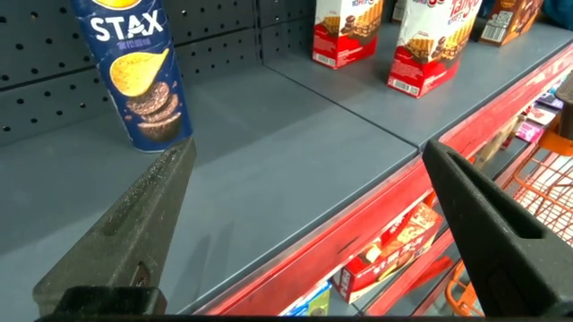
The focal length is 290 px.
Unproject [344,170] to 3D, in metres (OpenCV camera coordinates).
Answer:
(0.049, 0.003, 0.249)

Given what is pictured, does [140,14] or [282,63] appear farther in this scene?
[282,63]

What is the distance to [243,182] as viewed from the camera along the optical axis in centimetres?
24.4

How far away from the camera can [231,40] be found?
380mm

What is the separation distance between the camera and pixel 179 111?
28.3cm

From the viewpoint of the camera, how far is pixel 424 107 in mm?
337

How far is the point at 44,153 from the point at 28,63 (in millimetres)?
89

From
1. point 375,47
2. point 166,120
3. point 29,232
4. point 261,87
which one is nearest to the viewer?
point 29,232

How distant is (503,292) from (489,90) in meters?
0.378

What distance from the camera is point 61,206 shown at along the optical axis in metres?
0.236

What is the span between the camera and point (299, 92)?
348 mm

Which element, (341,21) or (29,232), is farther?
(341,21)

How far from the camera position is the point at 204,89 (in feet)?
1.187

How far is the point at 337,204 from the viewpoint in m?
0.223

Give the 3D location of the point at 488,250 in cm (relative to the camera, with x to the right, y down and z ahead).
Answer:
(5.8, 2.4, 8.4)

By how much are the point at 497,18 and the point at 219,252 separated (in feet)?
1.955

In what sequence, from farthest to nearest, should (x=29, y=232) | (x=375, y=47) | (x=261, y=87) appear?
1. (x=375, y=47)
2. (x=261, y=87)
3. (x=29, y=232)

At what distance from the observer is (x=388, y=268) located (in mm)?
596

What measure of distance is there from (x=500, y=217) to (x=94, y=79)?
372 millimetres

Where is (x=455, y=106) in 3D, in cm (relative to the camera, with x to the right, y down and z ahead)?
(19.6, -6.9, 34.1)

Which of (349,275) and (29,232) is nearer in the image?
(29,232)

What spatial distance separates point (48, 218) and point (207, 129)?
0.482 feet

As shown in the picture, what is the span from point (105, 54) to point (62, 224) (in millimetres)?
136
